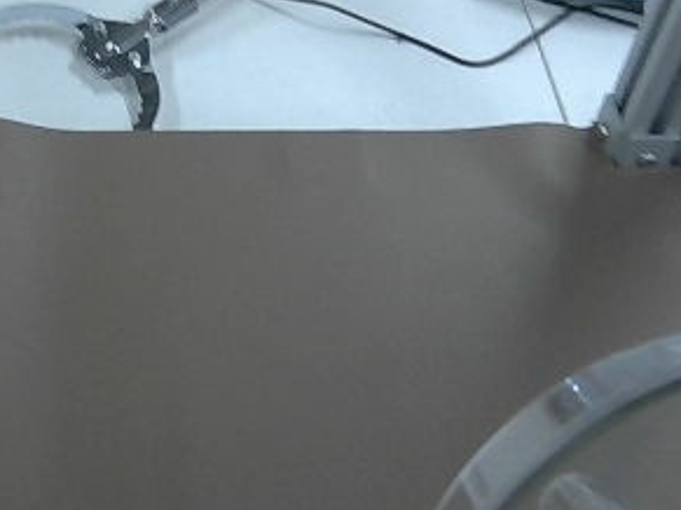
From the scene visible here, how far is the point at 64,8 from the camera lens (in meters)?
0.720

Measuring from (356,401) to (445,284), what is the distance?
0.074 m

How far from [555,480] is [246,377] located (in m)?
0.242

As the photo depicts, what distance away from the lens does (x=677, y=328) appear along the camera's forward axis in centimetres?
49.9

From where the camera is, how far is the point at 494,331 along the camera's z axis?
48.6 centimetres

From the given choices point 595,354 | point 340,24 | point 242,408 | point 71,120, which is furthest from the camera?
point 340,24

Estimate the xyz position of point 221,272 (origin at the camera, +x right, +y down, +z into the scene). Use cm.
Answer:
(-5.3, 0.8, 48.8)

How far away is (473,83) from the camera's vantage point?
73.2 centimetres

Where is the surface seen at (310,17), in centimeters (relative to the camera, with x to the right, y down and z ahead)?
(-2.1, -16.7, 75.2)

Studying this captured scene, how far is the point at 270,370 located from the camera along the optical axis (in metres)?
0.462

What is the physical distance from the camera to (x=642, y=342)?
492mm

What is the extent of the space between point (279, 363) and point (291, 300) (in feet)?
0.105

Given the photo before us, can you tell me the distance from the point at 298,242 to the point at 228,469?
11.5 centimetres

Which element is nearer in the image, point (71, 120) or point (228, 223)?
point (228, 223)

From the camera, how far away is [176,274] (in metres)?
0.484

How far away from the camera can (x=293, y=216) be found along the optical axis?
1.678 feet

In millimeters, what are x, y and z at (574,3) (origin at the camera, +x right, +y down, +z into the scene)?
(170, -182, 780)

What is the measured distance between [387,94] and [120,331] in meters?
0.314

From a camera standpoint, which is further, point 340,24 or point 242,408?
point 340,24

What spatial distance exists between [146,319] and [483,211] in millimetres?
169

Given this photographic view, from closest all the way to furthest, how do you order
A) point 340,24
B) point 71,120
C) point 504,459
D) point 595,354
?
point 504,459 → point 595,354 → point 71,120 → point 340,24

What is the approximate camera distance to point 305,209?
20.24 inches

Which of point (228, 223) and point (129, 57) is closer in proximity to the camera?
point (228, 223)
